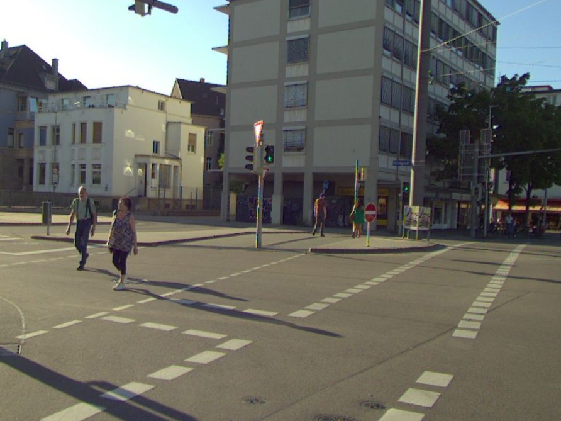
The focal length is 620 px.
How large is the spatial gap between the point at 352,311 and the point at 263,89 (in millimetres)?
38467

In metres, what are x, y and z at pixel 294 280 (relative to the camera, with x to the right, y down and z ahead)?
(0.22, 1.29, 12.20)

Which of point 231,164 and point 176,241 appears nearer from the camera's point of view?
point 176,241

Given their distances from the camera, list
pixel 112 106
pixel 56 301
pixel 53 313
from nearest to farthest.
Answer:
pixel 53 313 → pixel 56 301 → pixel 112 106

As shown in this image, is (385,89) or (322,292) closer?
(322,292)

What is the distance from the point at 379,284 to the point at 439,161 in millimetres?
41877

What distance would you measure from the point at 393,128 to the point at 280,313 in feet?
120

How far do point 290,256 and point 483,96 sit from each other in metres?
36.2

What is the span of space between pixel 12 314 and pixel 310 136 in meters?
37.7

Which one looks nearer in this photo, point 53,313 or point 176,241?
point 53,313

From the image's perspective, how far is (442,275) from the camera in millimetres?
14169

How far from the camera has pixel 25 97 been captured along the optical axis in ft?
214

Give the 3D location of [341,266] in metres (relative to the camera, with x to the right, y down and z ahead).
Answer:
(1.35, 1.26, 15.20)

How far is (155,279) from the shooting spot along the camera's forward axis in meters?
11.6

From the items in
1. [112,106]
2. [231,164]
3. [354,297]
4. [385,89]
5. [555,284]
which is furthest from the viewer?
[112,106]

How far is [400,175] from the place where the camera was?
45250mm

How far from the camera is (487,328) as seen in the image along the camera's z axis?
8.54 metres

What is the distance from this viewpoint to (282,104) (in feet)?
149

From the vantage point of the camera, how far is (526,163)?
5332 centimetres

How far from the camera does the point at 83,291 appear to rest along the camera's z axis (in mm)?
10022

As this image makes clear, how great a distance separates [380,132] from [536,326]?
34.1 meters

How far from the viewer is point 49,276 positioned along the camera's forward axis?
11403 millimetres

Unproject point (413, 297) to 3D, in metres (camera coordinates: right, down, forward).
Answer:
(2.10, 1.36, 10.82)
